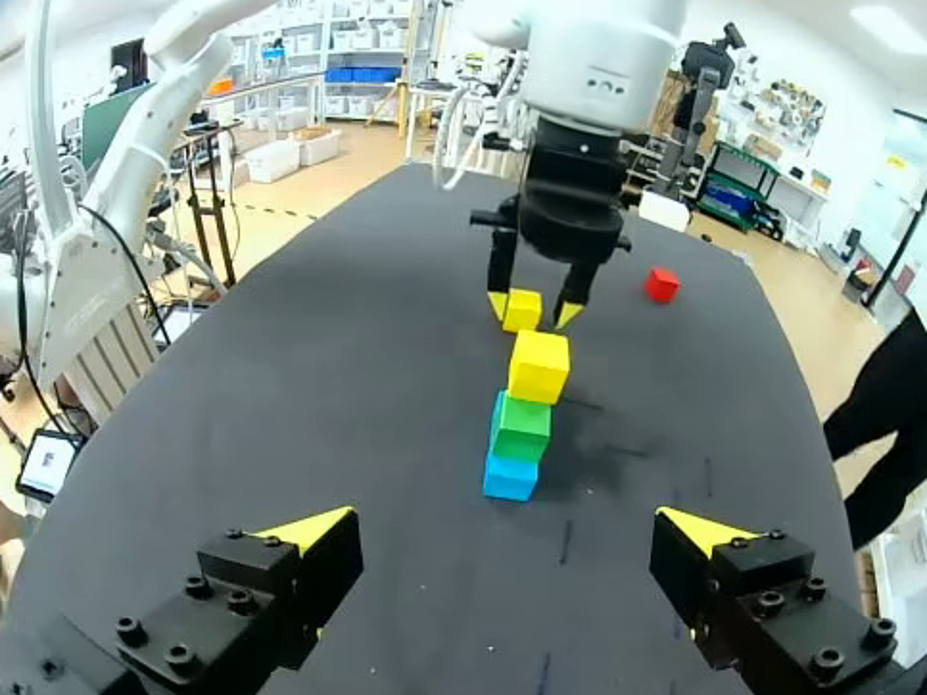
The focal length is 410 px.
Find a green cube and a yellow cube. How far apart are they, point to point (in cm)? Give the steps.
Green cube: at (519, 423), depth ≈ 23.3 cm
Yellow cube: at (540, 356), depth ≈ 23.1 cm
Gap in the image plane ≈ 4.0 cm
Depth gap = 23.3 − 23.1 = 0.2 cm
Total distance = √(gap in the image plane² + depth gap²) = √(4.0² + 0.2²) = 4.0 cm
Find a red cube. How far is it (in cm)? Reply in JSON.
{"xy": [659, 285], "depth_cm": 46.7}
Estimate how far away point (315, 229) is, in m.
0.465
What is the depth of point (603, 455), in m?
0.300
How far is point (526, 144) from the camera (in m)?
0.265
